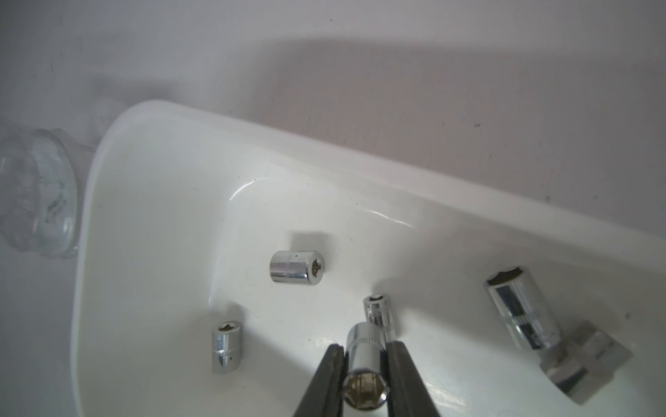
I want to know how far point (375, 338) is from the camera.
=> 0.089 m
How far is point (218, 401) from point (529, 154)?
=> 0.214 m
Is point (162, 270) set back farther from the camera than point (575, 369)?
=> yes
